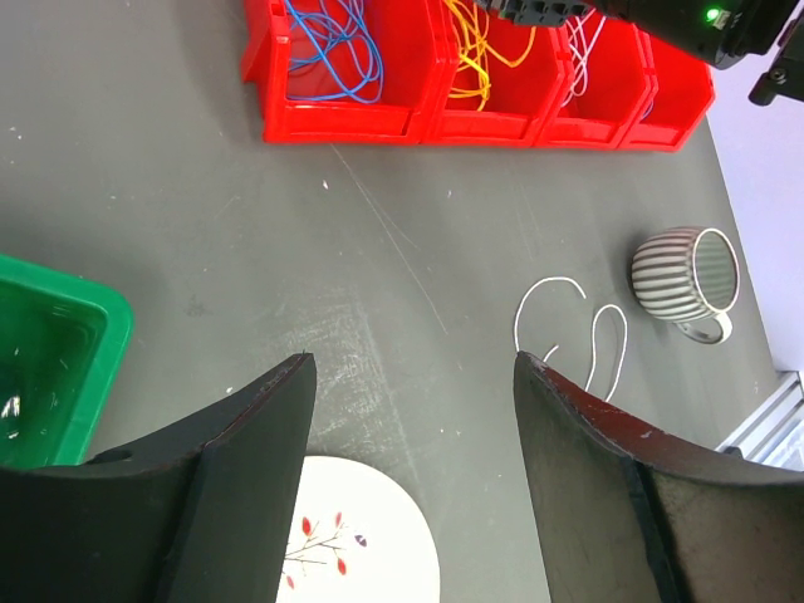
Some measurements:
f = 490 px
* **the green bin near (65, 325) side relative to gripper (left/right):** Left.
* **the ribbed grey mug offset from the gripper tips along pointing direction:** 10 inches.
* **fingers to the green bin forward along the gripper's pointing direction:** 3 inches.
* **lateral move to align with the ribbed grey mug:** Right by 10 inches.
